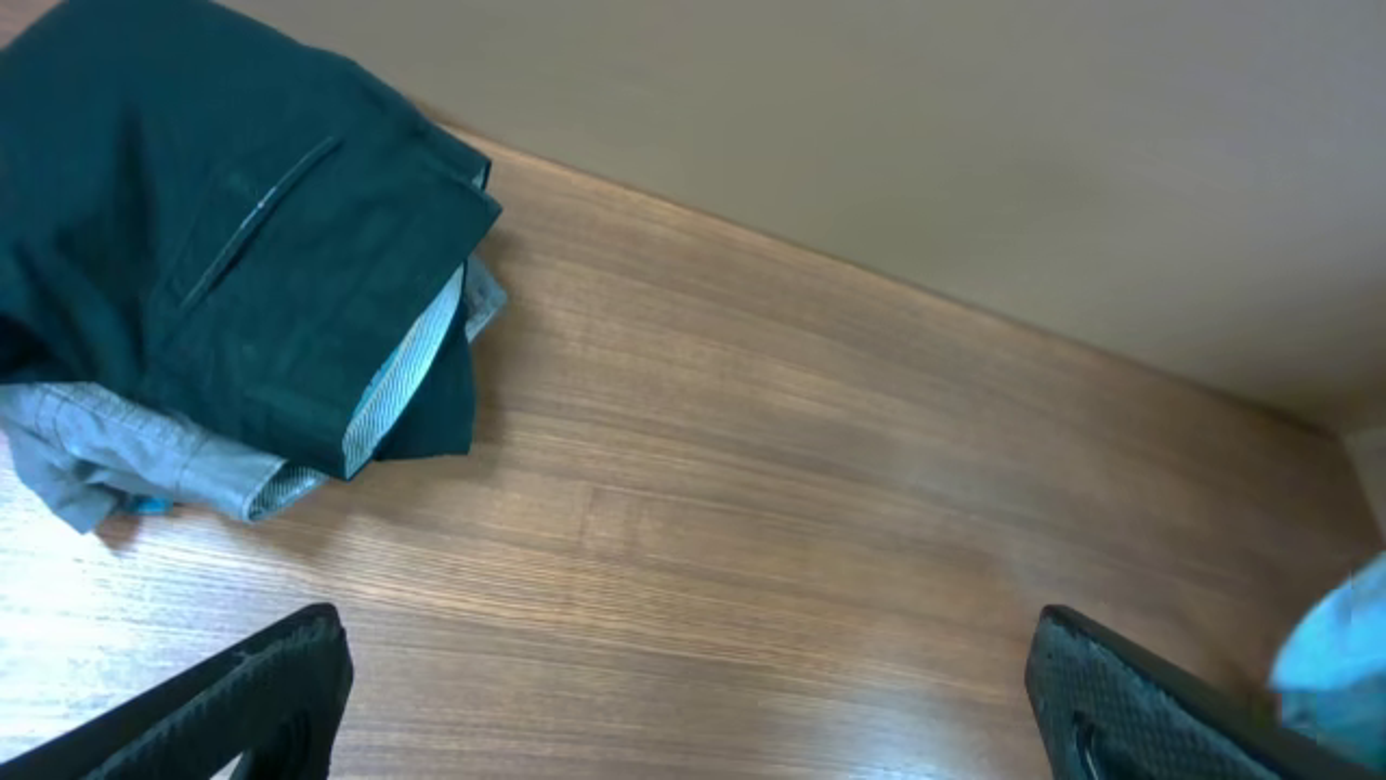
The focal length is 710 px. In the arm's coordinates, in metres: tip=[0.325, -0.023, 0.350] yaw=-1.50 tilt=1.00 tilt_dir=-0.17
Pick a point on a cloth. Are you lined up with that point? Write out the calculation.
Cloth: pixel (109, 453)
Where the gripper would land if lowered straight down: (457, 739)
Gap right in the image ~ -0.186 m
Gap up in the image ~ 0.115 m
Image right, in the arm's axes = (cos(yaw), sin(yaw)) = (cos(-1.50), sin(-1.50)) = (0.071, -0.997)
Image up, in the arm's axes = (-sin(yaw), cos(yaw)) = (0.997, 0.071)
Move = gap right * image right + gap up * image up = -0.186 * (0.071, -0.997) + 0.115 * (0.997, 0.071) = (0.101, 0.194) m
Goal = tip + move = (0.325, -0.023) + (0.101, 0.194) = (0.426, 0.171) m
Length of the move = sqrt(0.101**2 + 0.194**2) = 0.219 m
Lined up (within 0.02 m)? 0.219 >= 0.02, so no
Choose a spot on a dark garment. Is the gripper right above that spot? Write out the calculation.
Dark garment: pixel (247, 213)
Where the gripper would land if lowered straight down: (457, 739)
Gap right in the image ~ -0.153 m
Gap up in the image ~ 0.233 m
Image right, in the arm's axes = (cos(yaw), sin(yaw)) = (cos(-1.50), sin(-1.50)) = (0.071, -0.997)
Image up, in the arm's axes = (-sin(yaw), cos(yaw)) = (0.997, 0.071)
Move = gap right * image right + gap up * image up = -0.153 * (0.071, -0.997) + 0.233 * (0.997, 0.071) = (0.221, 0.169) m
Goal = tip + move = (0.325, -0.023) + (0.221, 0.169) = (0.546, 0.146) m
Length of the move = sqrt(0.221**2 + 0.169**2) = 0.278 m
Lined up (within 0.02 m)? 0.278 >= 0.02, so no
